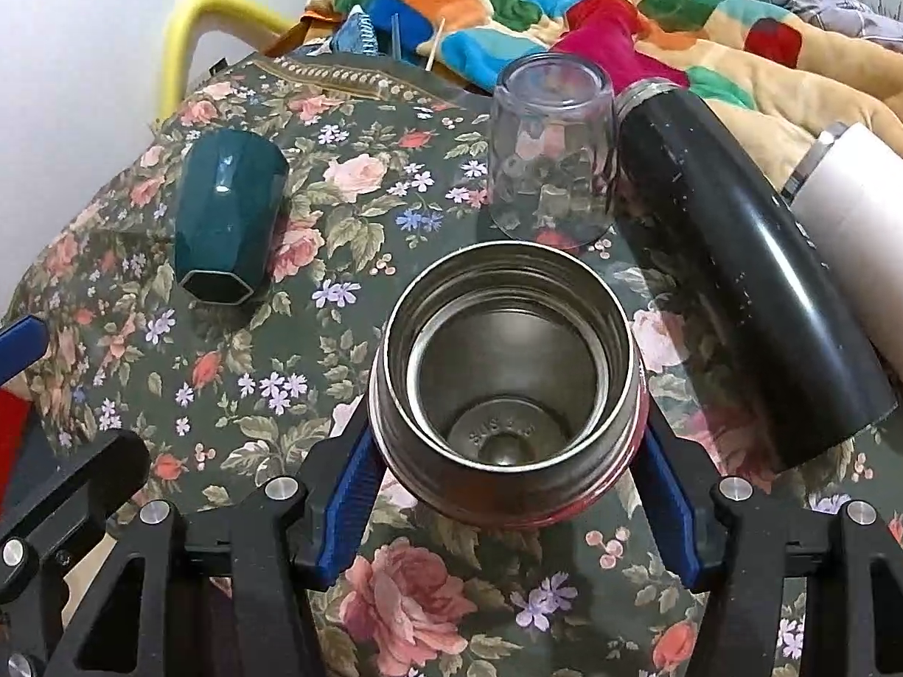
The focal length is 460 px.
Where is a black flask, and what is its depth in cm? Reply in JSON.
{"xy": [745, 272], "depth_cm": 16.6}
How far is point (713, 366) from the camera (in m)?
0.200
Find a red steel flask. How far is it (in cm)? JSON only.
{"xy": [506, 382], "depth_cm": 11.1}
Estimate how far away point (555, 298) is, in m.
0.106
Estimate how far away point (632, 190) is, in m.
0.259
